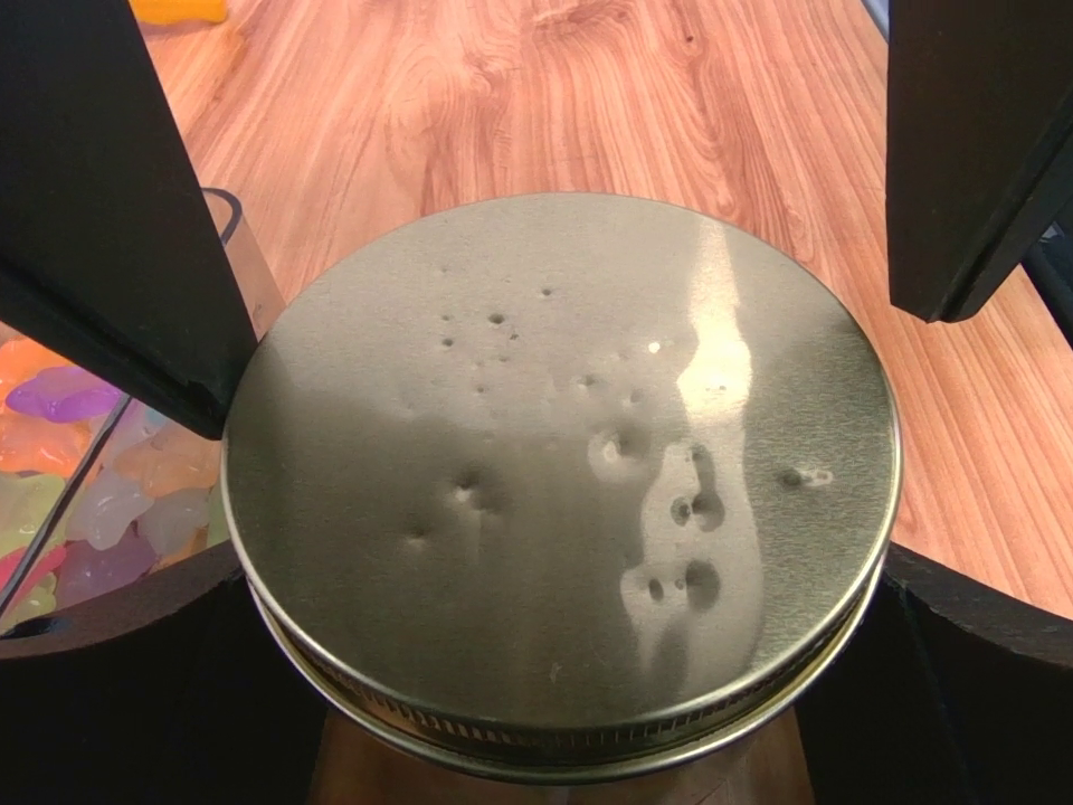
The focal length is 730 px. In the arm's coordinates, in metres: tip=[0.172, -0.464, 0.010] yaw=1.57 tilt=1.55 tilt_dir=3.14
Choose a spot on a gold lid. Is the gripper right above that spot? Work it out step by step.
Gold lid: pixel (565, 488)
Going straight down, the gripper lands at: (563, 501)
Error right in the picture ≈ 0.007 m
Error up in the picture ≈ -0.036 m
Picture right, in the arm's axes = (cos(yaw), sin(yaw)) = (cos(1.57), sin(1.57)) = (0.001, 1.000)
Picture up, in the arm's axes = (-sin(yaw), cos(yaw)) = (-1.000, 0.001)
Move = error right · picture right + error up · picture up = 0.007 · (0.001, 1.000) + (-0.036) · (-1.000, 0.001) = (0.036, 0.007) m
Goal = tip + move = (0.172, -0.464) + (0.036, 0.007) = (0.208, -0.457) m
Length of the move = √(0.036² + 0.007²) = 0.037 m
Lined up (within 0.02 m)? 0.037 ≥ 0.02, so no
